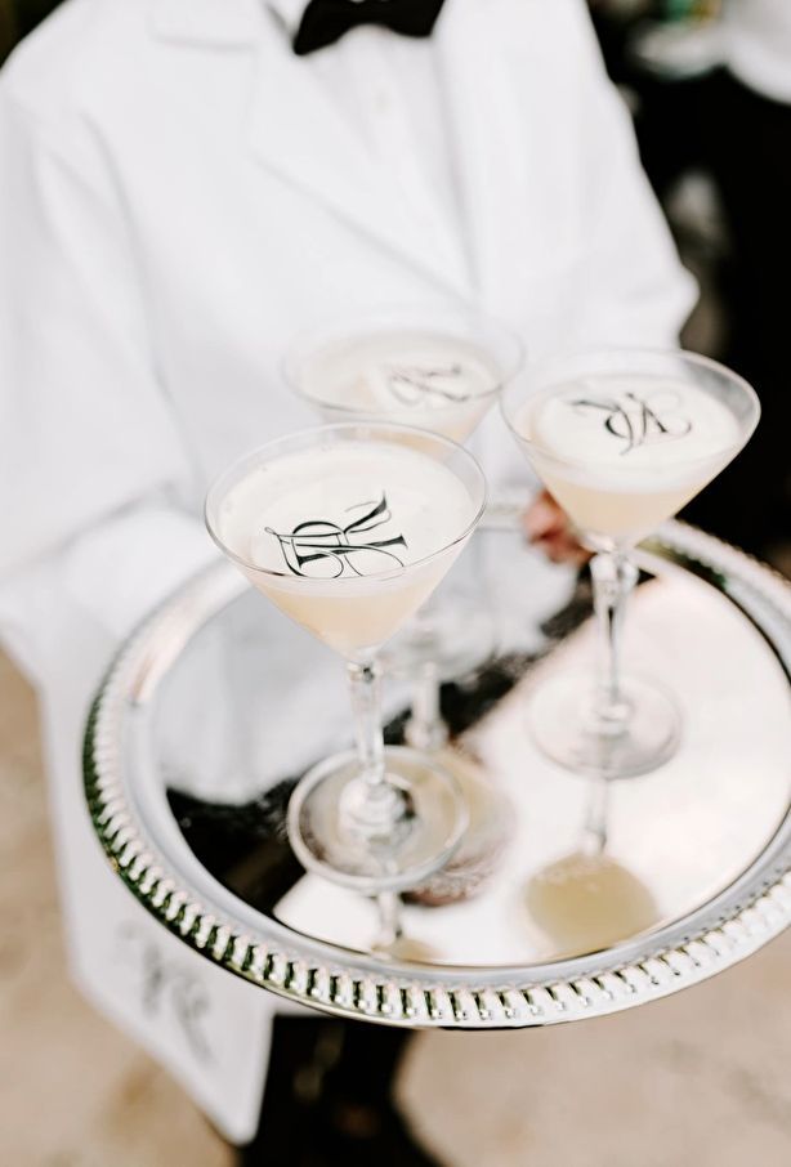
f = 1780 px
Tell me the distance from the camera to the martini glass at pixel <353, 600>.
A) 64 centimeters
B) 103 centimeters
A)
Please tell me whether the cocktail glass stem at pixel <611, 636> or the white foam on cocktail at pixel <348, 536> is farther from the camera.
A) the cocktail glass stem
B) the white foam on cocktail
A)
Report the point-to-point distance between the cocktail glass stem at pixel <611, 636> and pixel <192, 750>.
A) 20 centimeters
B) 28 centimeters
A)
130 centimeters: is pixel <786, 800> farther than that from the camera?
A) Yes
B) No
B)
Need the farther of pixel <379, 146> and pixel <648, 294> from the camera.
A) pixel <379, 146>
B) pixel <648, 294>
B)
